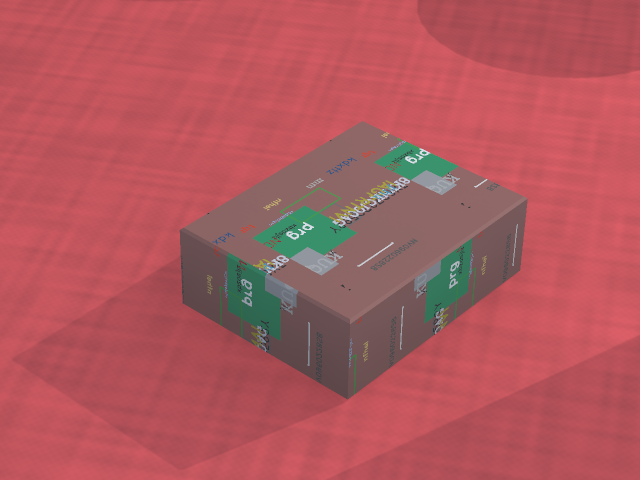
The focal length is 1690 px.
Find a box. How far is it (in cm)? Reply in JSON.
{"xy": [352, 255], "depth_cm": 46.6}
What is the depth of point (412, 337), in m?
0.471
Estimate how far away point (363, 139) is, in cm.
51.5
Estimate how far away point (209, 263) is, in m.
0.473
